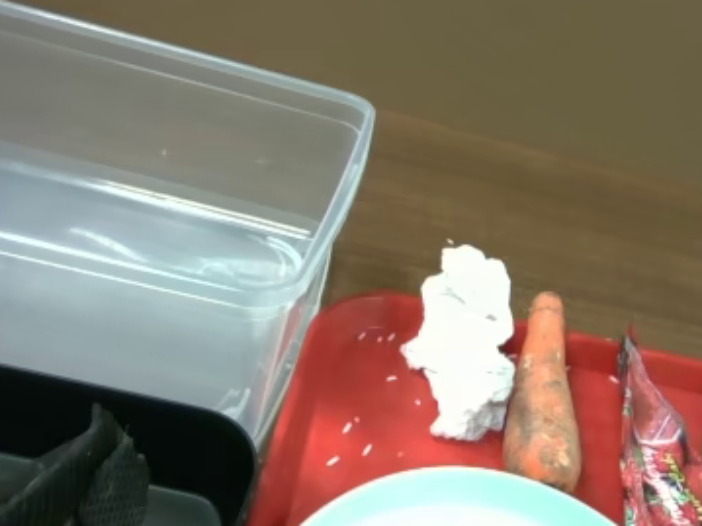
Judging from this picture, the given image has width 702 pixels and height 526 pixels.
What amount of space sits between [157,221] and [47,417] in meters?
0.169

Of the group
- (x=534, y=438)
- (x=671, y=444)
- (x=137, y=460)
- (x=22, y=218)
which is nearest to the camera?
(x=137, y=460)

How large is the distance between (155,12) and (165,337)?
0.445m

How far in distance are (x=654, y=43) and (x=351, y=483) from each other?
471 millimetres

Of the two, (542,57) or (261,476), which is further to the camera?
(542,57)

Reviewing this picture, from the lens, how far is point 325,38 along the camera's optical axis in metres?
0.580

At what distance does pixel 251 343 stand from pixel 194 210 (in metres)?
0.200

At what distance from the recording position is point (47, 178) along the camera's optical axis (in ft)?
1.373

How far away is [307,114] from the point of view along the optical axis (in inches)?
14.02

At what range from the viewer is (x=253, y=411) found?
0.933 feet

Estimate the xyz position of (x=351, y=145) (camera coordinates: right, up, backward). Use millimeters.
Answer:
(1, 65, -355)

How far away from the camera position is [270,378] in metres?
0.272

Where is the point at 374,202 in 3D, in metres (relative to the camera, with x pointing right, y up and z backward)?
(0.019, 0.045, -0.474)

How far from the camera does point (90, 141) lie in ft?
1.323

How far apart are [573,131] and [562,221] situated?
0.139 m

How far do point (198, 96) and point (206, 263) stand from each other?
0.309 ft

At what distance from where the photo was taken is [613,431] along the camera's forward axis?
1.065 ft

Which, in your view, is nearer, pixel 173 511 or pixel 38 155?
pixel 173 511

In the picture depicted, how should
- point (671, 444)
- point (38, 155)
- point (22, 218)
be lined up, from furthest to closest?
point (38, 155), point (22, 218), point (671, 444)

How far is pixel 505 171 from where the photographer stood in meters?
0.551

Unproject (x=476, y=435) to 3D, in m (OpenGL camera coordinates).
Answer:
(0.061, -0.083, -0.305)

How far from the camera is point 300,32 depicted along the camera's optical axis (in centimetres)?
58.1
